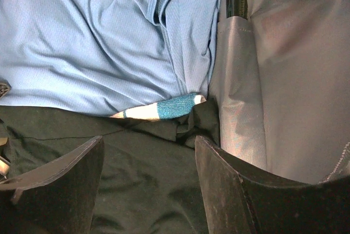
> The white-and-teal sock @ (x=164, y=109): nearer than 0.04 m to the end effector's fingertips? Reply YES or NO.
NO
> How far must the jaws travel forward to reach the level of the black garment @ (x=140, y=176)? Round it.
About 3 cm along the axis.
